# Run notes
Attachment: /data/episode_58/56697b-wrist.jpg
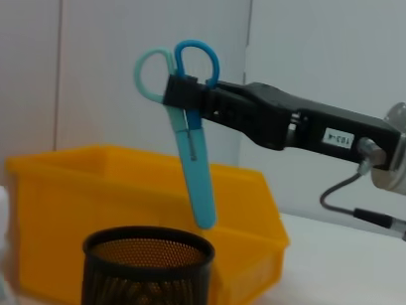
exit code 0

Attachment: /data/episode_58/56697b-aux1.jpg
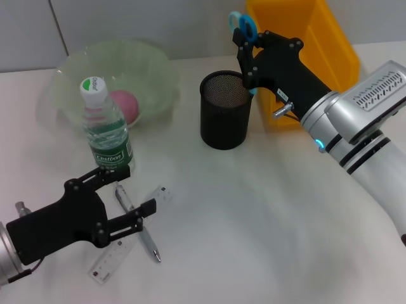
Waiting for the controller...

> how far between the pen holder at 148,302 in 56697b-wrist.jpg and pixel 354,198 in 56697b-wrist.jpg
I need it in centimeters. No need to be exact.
58
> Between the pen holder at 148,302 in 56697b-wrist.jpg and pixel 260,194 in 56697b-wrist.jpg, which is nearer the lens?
pen holder at 148,302 in 56697b-wrist.jpg
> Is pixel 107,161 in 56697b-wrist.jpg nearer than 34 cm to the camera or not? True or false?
false
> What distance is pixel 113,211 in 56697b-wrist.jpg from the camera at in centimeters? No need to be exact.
48
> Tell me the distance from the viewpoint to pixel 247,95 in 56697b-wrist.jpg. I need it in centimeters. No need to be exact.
40
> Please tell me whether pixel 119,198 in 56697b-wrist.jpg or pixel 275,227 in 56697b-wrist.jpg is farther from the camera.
pixel 275,227 in 56697b-wrist.jpg
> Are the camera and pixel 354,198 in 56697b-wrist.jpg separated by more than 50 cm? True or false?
true
